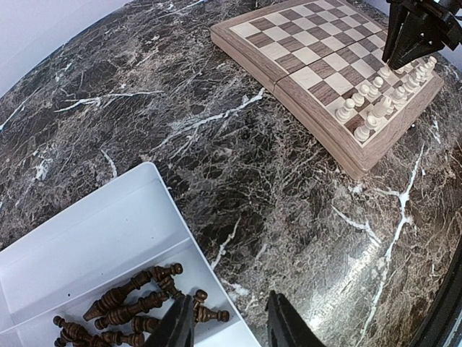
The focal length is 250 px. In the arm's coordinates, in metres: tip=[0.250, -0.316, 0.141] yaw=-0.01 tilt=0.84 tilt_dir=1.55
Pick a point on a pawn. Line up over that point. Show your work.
Pawn: at (342, 113)
Going straight down, the gripper lands at: (228, 291)
Error right in the picture: about 0.127 m
Error up in the picture: about 0.170 m
Picture right, in the arm's axes = (cos(yaw), sin(yaw)) = (cos(-0.01), sin(-0.01)) = (1.000, -0.010)
Picture up, in the arm's axes = (-sin(yaw), cos(yaw)) = (0.010, 1.000)
Move = error right * picture right + error up * picture up = 0.127 * (1.000, -0.010) + 0.170 * (0.010, 1.000) = (0.129, 0.169) m
Goal = tip + move = (0.250, -0.316) + (0.129, 0.169) = (0.379, -0.147) m
Distance to move = sqrt(0.129^2 + 0.169^2) = 0.213 m
Lined up before the move (within 0.02 m)? 0.213 >= 0.02, so no
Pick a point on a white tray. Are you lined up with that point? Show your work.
White tray: at (127, 228)
Going straight down, the gripper lands at: (228, 291)
Error right in the picture: about -0.100 m
Error up in the picture: about 0.058 m
Picture right, in the arm's axes = (cos(yaw), sin(yaw)) = (cos(-0.01), sin(-0.01)) = (1.000, -0.010)
Picture up, in the arm's axes = (-sin(yaw), cos(yaw)) = (0.010, 1.000)
Move = error right * picture right + error up * picture up = -0.100 * (1.000, -0.010) + 0.058 * (0.010, 1.000) = (-0.099, 0.059) m
Goal = tip + move = (0.250, -0.316) + (-0.099, 0.059) = (0.151, -0.257) m
Distance to move = sqrt((-0.099)^2 + 0.059^2) = 0.115 m
Lined up (within 0.02 m)? 0.115 >= 0.02, so no
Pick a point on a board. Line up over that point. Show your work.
Board: at (312, 50)
Going straight down, the gripper lands at: (228, 291)
Error right in the picture: about 0.118 m
Error up in the picture: about 0.283 m
Picture right, in the arm's axes = (cos(yaw), sin(yaw)) = (cos(-0.01), sin(-0.01)) = (1.000, -0.010)
Picture up, in the arm's axes = (-sin(yaw), cos(yaw)) = (0.010, 1.000)
Move = error right * picture right + error up * picture up = 0.118 * (1.000, -0.010) + 0.283 * (0.010, 1.000) = (0.121, 0.282) m
Goal = tip + move = (0.250, -0.316) + (0.121, 0.282) = (0.371, -0.034) m
Distance to move = sqrt(0.121^2 + 0.282^2) = 0.307 m
Lined up before the move (within 0.02 m)? 0.307 >= 0.02, so no
